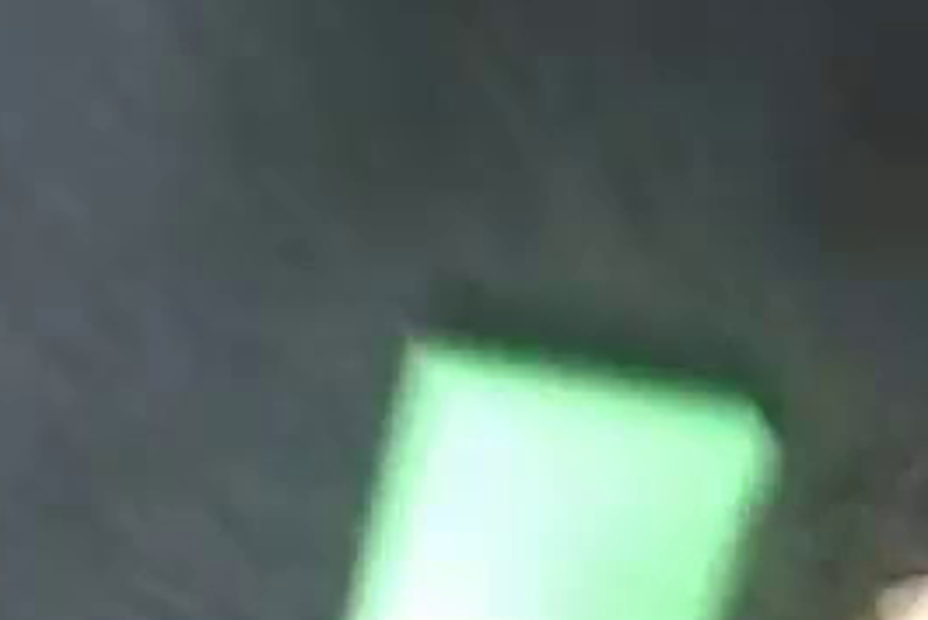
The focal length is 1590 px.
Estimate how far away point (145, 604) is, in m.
0.169
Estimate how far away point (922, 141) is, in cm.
15.3
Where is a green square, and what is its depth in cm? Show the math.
Pixel: (555, 534)
Edge pixels: (377, 477), (742, 563)
Span in pixels = √((742 − 377)² + (563 − 477)²) = 375 px
Actual span ≈ 3.8 cm
Distance = focal length × actual span / span in pixels = 1590 × 3.8 / 375 = 16.1 cm
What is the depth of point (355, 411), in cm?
16.0
